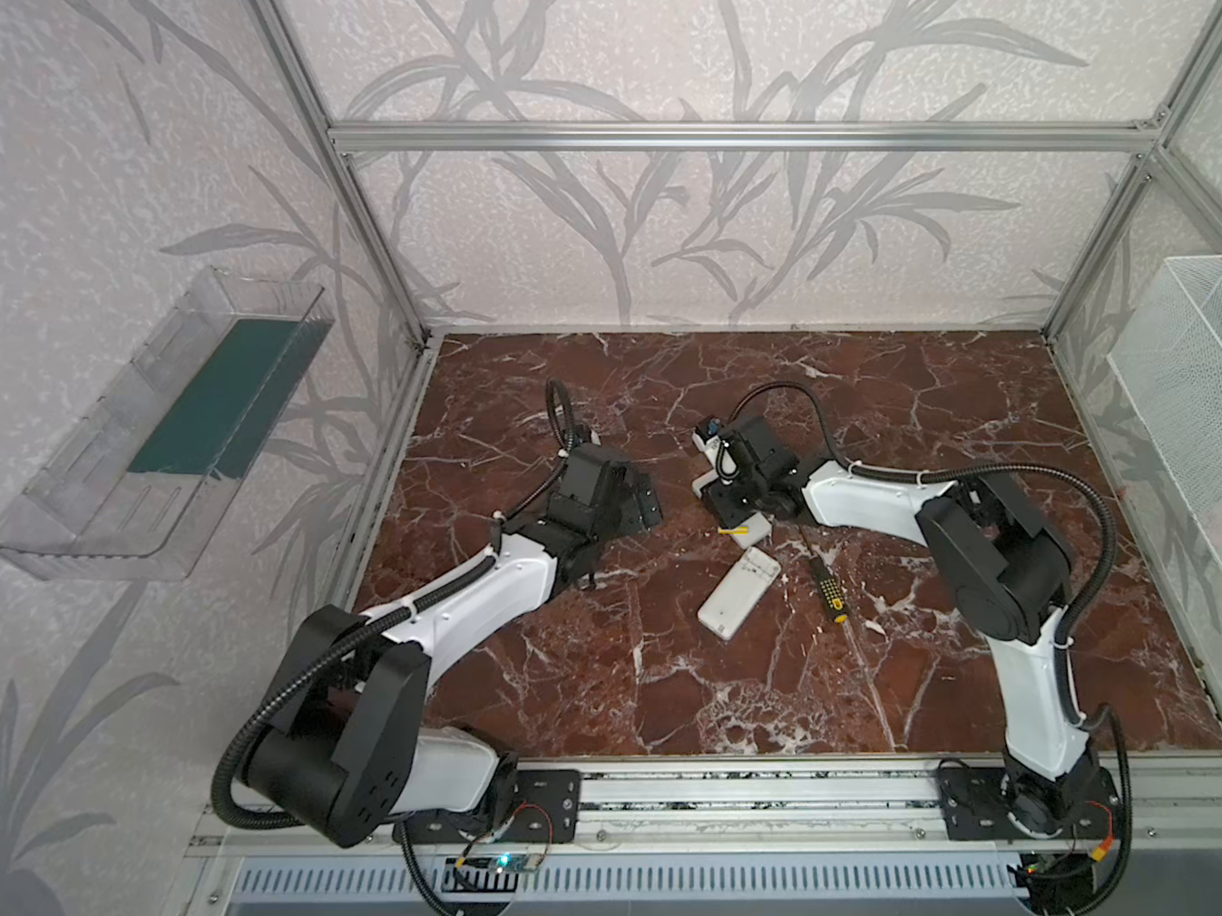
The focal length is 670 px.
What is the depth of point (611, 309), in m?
1.267
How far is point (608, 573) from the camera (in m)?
0.946
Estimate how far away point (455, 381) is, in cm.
118.1
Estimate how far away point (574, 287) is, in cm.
122.0
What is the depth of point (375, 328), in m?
1.158
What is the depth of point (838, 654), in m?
0.874
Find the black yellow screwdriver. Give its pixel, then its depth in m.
(835, 597), 0.896 m
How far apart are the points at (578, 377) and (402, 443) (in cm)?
31.0
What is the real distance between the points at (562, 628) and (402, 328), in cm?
67.4
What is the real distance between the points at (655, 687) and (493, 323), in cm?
75.5
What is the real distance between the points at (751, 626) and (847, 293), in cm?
63.5
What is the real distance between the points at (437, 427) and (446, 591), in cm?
64.4
